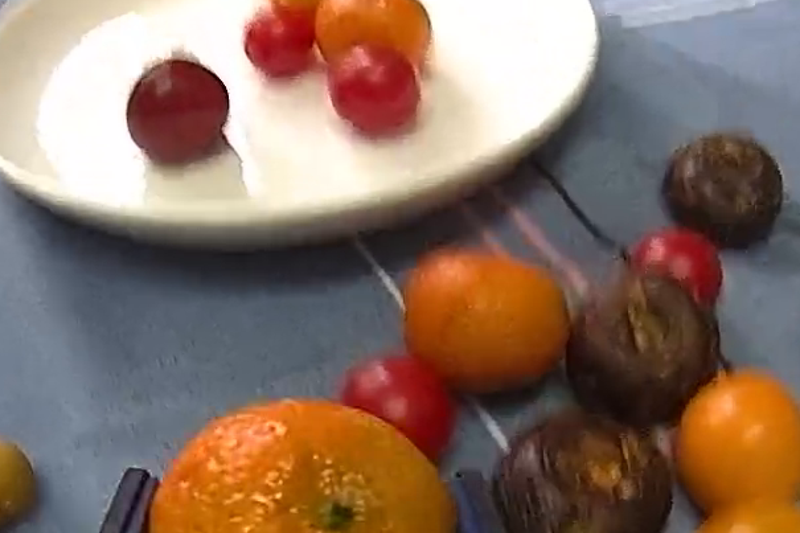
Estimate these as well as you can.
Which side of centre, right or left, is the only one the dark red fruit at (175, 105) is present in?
Left.
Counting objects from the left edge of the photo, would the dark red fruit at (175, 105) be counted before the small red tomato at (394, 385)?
Yes.
